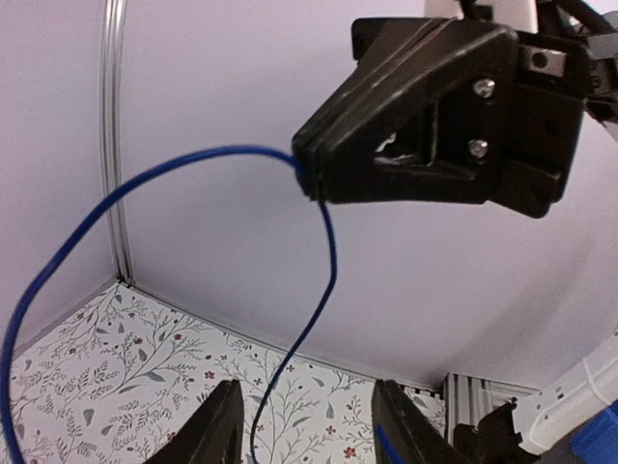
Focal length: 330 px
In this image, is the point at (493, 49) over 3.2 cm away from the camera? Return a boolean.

true

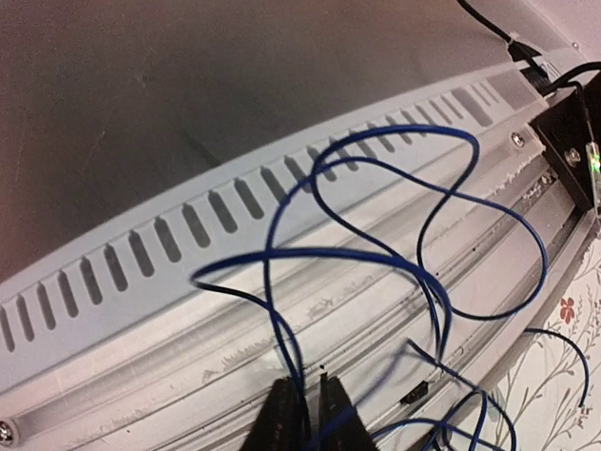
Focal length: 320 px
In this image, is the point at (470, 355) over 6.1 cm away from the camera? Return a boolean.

true

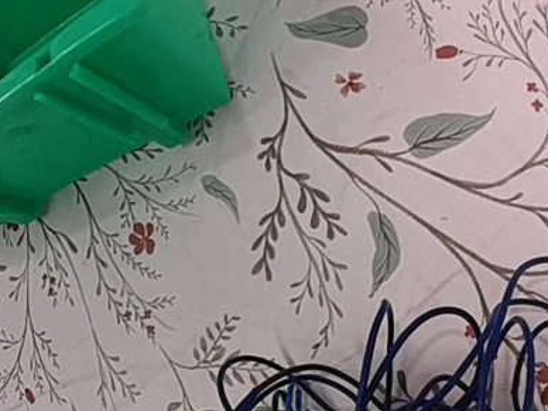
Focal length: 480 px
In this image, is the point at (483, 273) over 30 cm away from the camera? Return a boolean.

false

